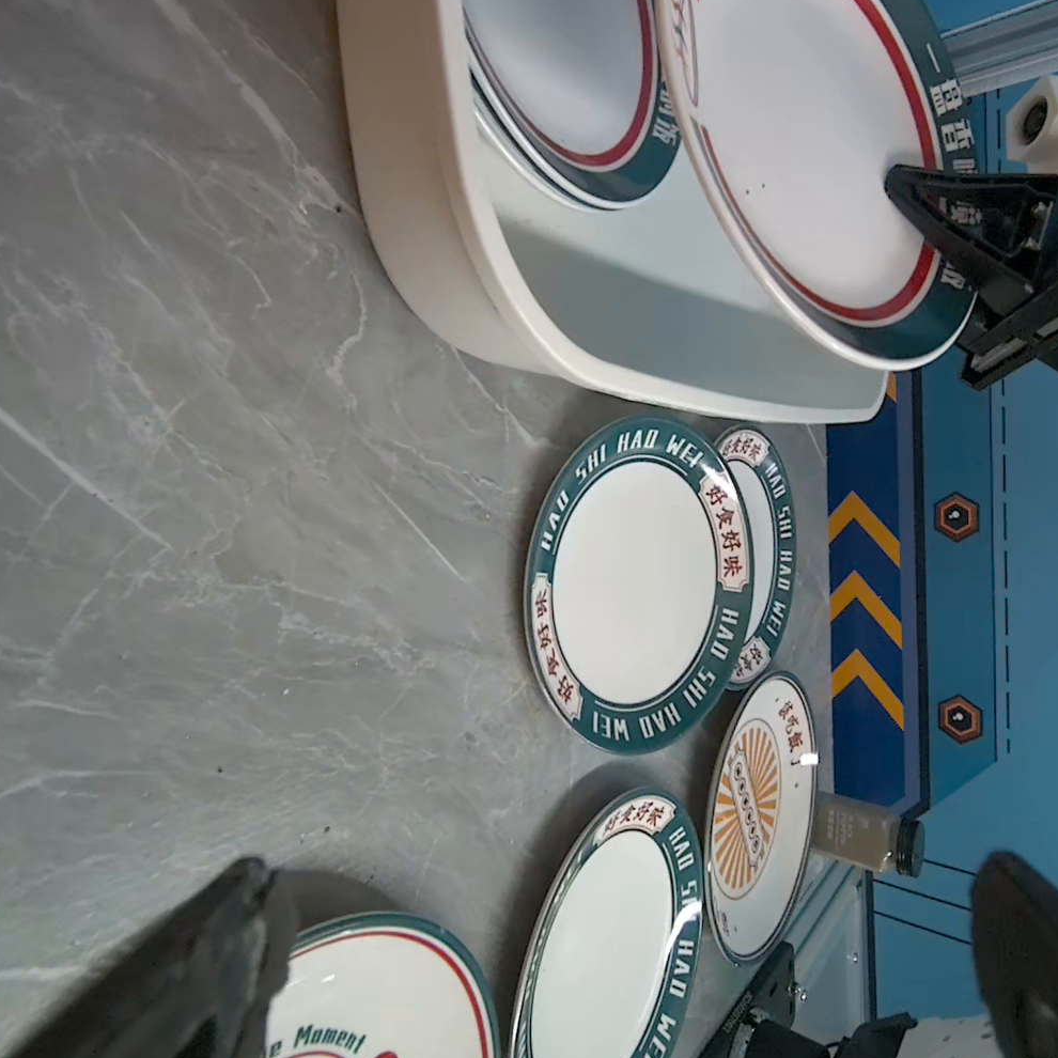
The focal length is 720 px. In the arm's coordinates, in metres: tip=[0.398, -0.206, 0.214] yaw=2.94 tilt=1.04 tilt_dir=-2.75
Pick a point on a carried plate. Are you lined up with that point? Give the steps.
Carried plate: pixel (607, 977)
Going straight down, the gripper lands at: (57, 693)
Offset right in the picture ≈ 0.268 m
Offset up in the picture ≈ -0.206 m
Picture right, in the arm's axes = (cos(yaw), sin(yaw)) = (cos(2.94), sin(2.94)) = (-0.980, 0.200)
Picture up, in the arm's axes = (-sin(yaw), cos(yaw)) = (-0.200, -0.980)
Move = offset right * picture right + offset up * picture up = 0.268 * (-0.980, 0.200) + (-0.206) * (-0.200, -0.980) = (-0.221, 0.255) m
Target = tip + move = (0.398, -0.206) + (-0.221, 0.255) = (0.177, 0.049) m
Distance to move = sqrt((-0.221)^2 + 0.255^2) = 0.337 m
Lined up (within 0.02 m)? 0.337 >= 0.02, so no
